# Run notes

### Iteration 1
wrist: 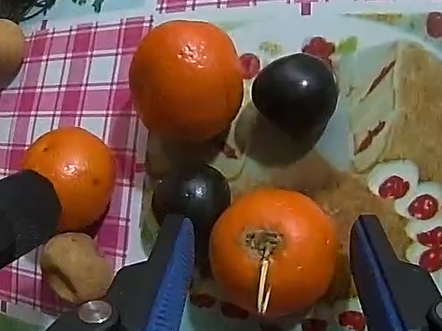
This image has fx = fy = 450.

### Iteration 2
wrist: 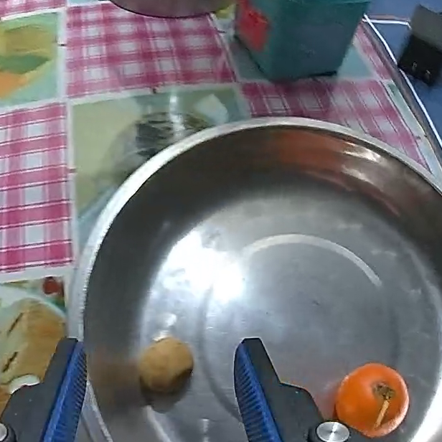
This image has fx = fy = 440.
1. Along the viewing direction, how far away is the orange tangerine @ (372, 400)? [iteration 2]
17.2 centimeters
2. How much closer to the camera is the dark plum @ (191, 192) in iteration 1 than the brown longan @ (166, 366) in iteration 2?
6.2 centimeters
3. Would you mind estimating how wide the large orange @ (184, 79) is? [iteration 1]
3.6 centimeters
